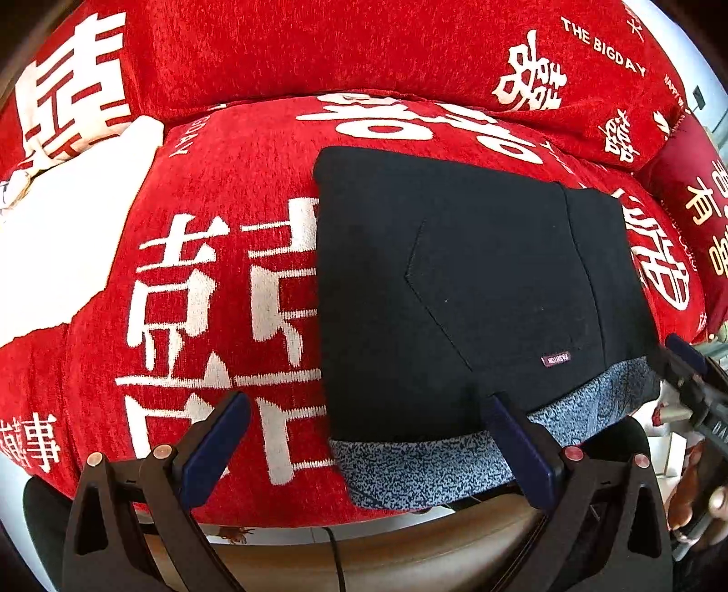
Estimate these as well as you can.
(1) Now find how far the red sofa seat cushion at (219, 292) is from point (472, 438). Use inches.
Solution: 7.0 inches
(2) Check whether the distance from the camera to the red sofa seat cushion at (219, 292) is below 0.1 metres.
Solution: Nope
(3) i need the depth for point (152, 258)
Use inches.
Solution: 7.1 inches
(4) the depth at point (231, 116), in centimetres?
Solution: 30.2 centimetres
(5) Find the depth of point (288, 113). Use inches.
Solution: 12.1 inches
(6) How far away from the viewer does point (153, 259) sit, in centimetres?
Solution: 18.0 centimetres
